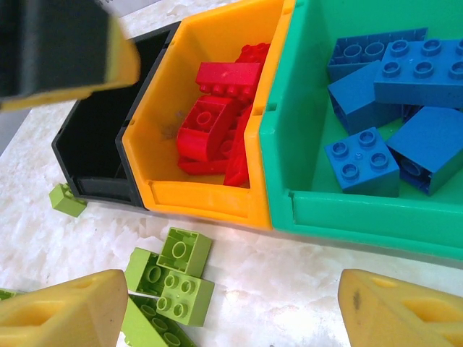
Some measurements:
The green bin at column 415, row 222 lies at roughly 136 mm from the camera.
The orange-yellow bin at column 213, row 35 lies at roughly 269 mm from the camera.
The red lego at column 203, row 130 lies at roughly 240 mm from the camera.
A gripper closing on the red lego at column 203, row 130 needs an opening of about 37 mm.
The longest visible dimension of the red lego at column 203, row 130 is 58 mm.
